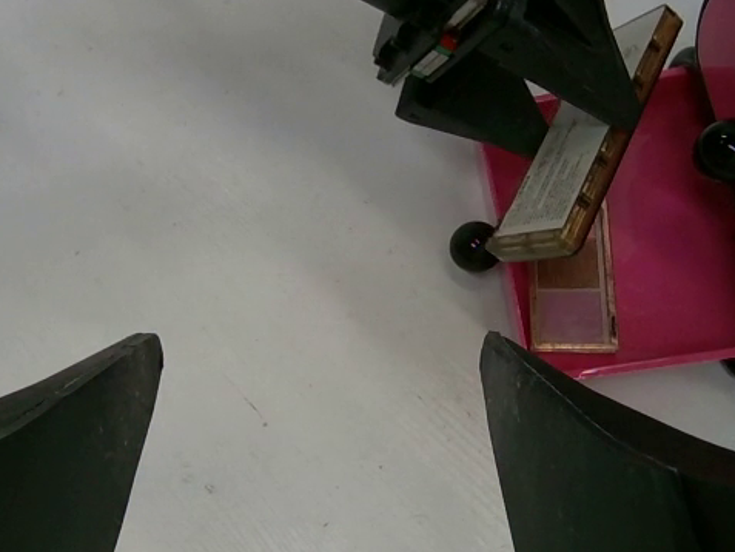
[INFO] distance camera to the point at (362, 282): 14.9 inches.
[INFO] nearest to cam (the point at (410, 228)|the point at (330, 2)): The point at (410, 228).
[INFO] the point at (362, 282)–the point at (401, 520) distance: 5.5 inches.
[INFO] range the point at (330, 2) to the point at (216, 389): 11.9 inches.
